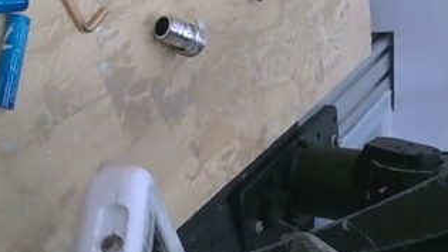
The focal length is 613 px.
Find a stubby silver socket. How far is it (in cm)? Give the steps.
Position in the image: (178, 35)
Opposite edges: (152, 31), (207, 42)
Size in the image = √((207 - 152)² + (42 - 31)²) = 56 px
Actual size ≈ 3.4 cm
Depth = focal length × actual size / size in the image = 613 × 3.4 / 56 = 37.2 cm
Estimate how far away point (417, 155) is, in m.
0.449
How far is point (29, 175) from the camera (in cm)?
29.6
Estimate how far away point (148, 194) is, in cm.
15.5
